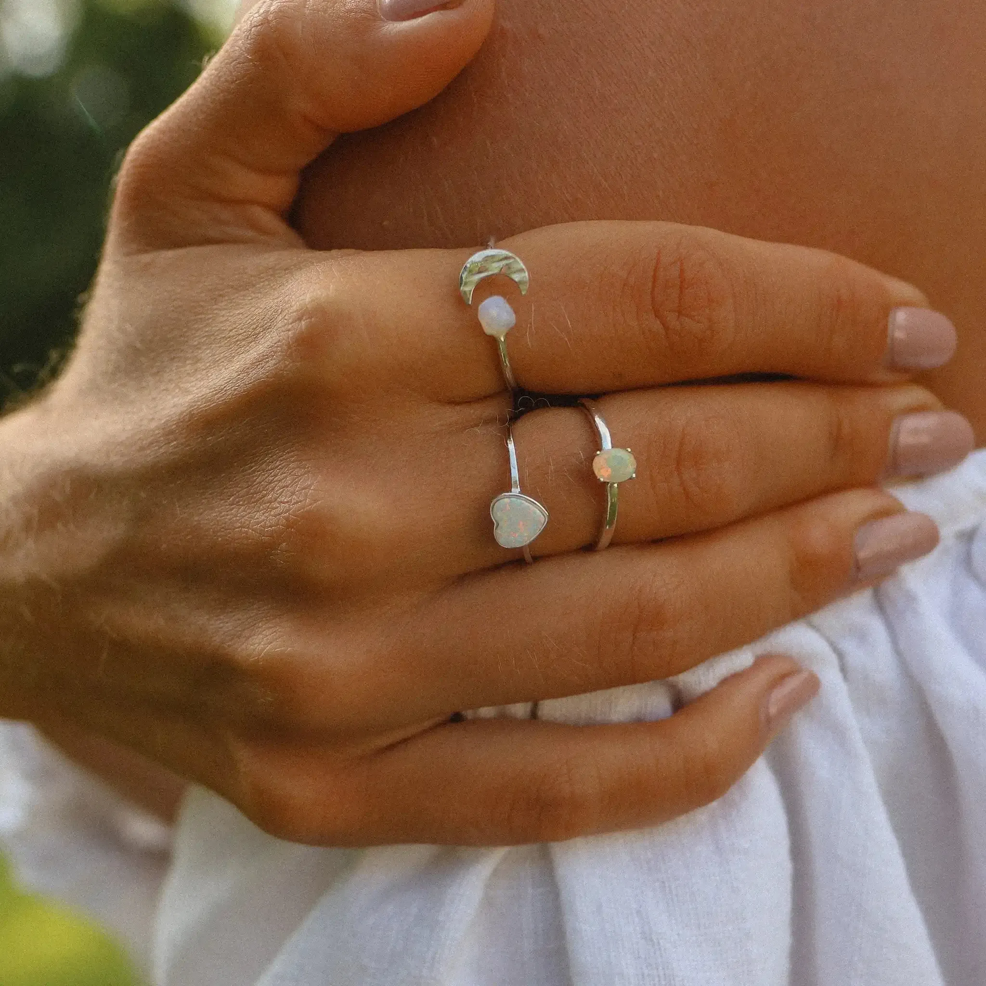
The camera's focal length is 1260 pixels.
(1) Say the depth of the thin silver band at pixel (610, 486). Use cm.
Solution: Around 17 cm
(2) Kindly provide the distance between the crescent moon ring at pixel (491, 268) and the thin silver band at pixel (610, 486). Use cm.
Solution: Around 3 cm
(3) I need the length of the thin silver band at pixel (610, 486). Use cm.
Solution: Around 2 cm
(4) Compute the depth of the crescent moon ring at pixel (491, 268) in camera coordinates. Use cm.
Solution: Around 17 cm
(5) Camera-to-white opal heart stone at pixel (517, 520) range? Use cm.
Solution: Around 17 cm
